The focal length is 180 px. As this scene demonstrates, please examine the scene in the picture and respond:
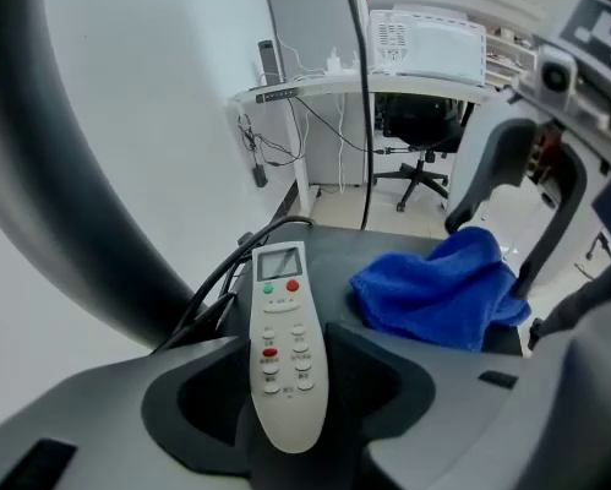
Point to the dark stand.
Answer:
(382, 249)

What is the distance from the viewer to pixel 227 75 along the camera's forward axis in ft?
1.606

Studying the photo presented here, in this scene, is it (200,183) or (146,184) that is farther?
(200,183)

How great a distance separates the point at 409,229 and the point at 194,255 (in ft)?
3.849

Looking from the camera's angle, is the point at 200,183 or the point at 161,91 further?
the point at 200,183

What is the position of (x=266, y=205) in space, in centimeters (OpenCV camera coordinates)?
(-20.9, -21.5, 95.7)

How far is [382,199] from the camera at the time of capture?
52.68 inches

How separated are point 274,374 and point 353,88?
0.680 m

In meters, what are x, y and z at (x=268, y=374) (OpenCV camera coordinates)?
(-0.016, 0.062, 0.077)

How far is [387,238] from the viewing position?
14.9cm

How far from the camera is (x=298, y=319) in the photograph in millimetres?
96

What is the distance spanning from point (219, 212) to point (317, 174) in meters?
1.016

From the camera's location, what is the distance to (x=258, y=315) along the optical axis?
96 millimetres

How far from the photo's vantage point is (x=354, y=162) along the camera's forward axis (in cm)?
129.8

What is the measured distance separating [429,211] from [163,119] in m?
1.511

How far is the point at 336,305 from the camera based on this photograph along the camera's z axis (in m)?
0.112

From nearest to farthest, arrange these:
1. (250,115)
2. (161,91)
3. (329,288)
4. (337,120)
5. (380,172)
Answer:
1. (329,288)
2. (161,91)
3. (250,115)
4. (337,120)
5. (380,172)

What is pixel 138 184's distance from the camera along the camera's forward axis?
31.2 cm
